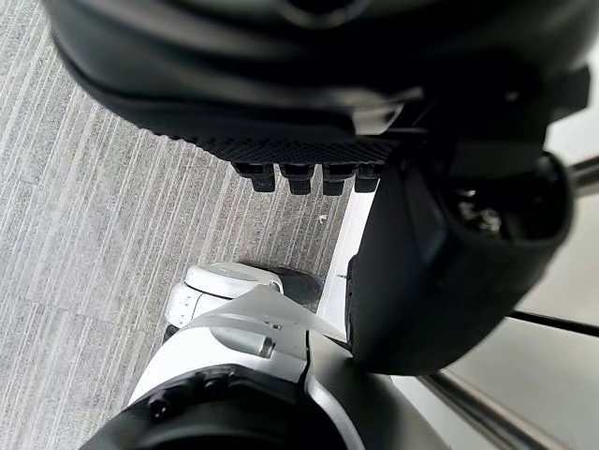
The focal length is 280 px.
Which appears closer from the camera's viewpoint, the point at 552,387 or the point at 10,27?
the point at 552,387

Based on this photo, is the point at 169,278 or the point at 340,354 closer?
the point at 340,354

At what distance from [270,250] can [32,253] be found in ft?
1.607

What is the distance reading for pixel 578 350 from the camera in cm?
14.0

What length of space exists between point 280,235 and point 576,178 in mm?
505

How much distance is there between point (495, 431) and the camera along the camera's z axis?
0.117m

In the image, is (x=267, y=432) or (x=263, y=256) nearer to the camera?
(x=267, y=432)

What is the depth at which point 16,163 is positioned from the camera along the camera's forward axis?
0.584 meters

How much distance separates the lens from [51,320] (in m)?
0.571

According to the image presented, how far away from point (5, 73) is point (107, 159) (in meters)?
0.302

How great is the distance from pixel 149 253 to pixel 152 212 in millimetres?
88

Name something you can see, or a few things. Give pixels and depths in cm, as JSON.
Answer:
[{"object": "grey striped floor", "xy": [85, 263], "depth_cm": 58.4}]

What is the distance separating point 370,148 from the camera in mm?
62

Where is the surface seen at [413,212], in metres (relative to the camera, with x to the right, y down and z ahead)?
(0.020, -0.005, 0.056)

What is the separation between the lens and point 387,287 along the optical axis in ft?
0.223

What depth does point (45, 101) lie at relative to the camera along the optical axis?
595 millimetres

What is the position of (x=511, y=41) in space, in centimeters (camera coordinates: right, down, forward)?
(2.8, -2.8, 3.9)

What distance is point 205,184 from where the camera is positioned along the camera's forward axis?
61.2cm
